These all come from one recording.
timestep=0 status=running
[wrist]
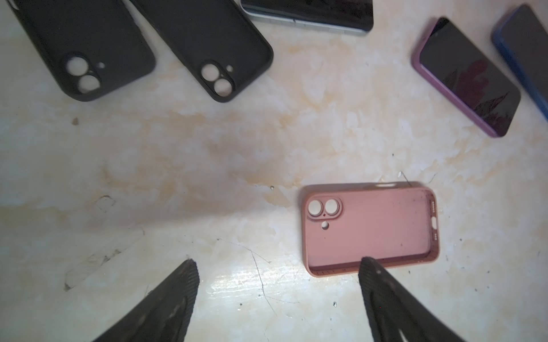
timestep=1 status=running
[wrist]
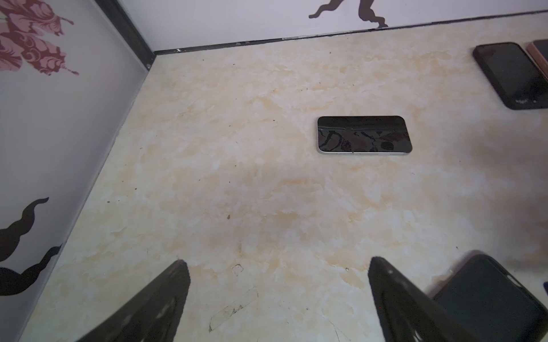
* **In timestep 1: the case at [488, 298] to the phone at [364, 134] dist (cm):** 23.2
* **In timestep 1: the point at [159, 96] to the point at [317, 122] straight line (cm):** 36.2
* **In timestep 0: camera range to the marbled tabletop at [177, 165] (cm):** 17.3
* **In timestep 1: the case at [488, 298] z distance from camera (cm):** 21.3
